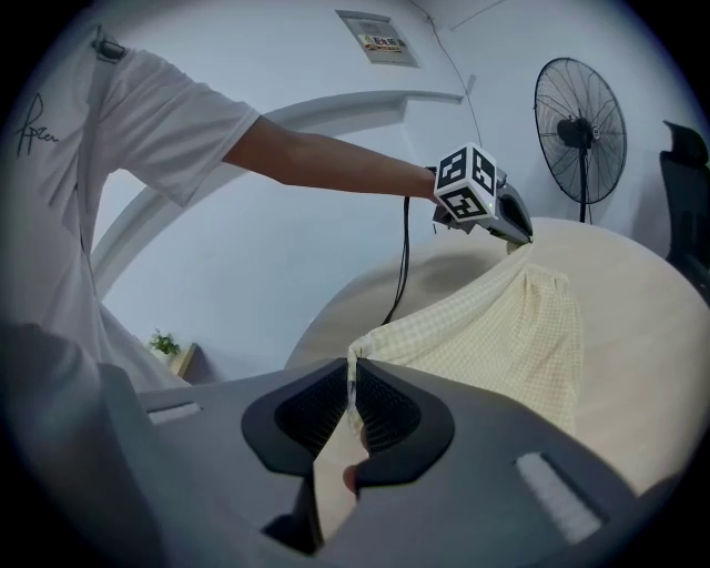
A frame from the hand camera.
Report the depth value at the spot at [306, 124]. Approximately 66.4cm.
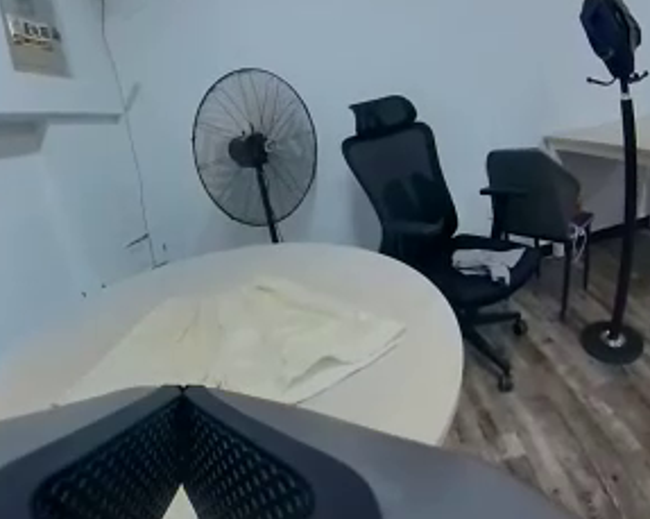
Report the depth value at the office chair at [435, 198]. Approximately 167.1cm.
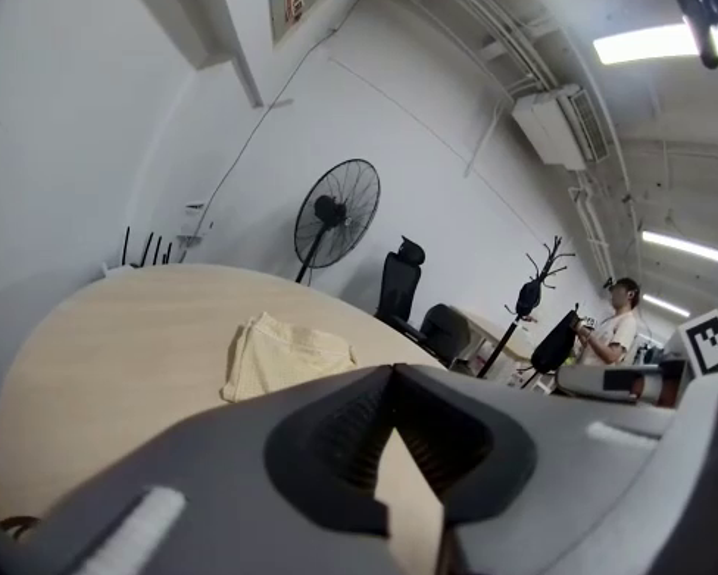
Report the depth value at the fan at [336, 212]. Approximately 137.0cm.
